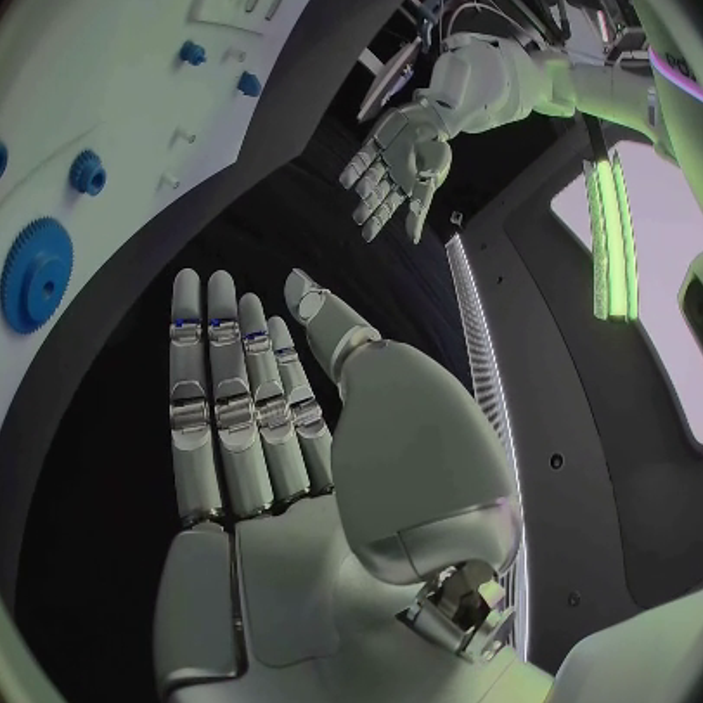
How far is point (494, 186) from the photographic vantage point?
2248 mm

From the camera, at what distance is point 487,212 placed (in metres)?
2.328

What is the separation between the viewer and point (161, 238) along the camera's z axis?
0.781ft

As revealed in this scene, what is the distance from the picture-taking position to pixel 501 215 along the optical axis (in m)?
2.121

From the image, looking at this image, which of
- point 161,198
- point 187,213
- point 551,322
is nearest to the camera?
point 161,198

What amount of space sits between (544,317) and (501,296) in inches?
18.58

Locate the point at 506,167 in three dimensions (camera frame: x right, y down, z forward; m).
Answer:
(1.807, -1.743, 2.059)

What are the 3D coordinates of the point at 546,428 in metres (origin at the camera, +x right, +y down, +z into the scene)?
(1.221, 0.383, 1.130)

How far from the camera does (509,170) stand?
2068 millimetres

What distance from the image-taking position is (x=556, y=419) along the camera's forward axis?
1.089m

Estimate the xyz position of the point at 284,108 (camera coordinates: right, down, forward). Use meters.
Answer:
(-0.124, -0.360, 0.334)

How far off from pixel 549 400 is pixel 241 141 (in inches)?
69.76

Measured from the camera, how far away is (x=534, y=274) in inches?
61.70

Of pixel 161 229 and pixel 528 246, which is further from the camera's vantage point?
pixel 528 246

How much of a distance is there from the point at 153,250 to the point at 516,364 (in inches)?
76.39

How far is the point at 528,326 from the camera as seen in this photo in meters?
1.476

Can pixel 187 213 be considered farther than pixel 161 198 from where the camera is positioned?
Yes

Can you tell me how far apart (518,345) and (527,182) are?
166.8 centimetres

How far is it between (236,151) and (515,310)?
2.029 metres

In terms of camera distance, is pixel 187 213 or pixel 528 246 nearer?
pixel 187 213

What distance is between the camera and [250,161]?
36.8 centimetres

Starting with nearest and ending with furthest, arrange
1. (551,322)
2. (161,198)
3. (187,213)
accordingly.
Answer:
(161,198)
(187,213)
(551,322)
